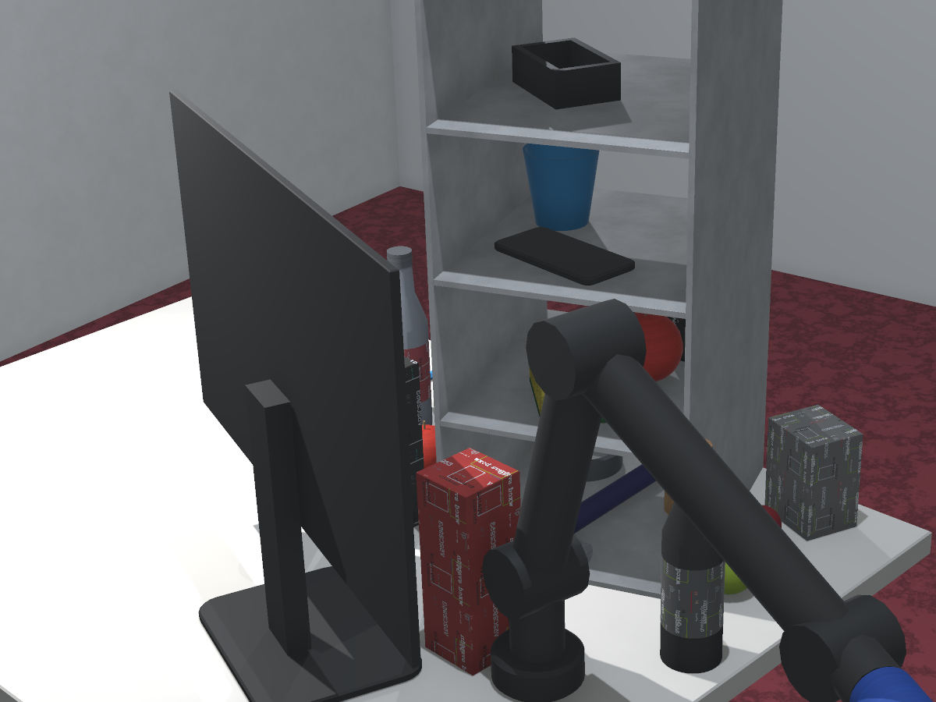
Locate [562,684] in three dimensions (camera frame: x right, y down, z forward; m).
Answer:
(0.088, 0.311, 1.596)

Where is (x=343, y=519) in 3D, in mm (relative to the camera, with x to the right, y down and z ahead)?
(-109, 148, 1499)

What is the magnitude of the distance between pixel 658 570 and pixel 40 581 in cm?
65.7

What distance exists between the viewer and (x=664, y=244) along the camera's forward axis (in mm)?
1780

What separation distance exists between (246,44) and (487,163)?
11.019 feet

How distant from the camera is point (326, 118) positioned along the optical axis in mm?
5373

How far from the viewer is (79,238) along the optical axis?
15.351 ft

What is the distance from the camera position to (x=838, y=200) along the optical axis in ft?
15.561

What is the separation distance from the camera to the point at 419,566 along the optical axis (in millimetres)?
1830

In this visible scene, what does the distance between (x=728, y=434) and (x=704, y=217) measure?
304 mm

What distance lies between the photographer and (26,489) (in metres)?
2.017

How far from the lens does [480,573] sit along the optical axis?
5.278 feet

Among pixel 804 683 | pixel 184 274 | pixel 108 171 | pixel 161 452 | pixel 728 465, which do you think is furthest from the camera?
pixel 184 274

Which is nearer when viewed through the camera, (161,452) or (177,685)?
(177,685)

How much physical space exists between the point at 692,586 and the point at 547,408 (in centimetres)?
26.6

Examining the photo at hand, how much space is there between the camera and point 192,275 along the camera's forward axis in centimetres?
180.9
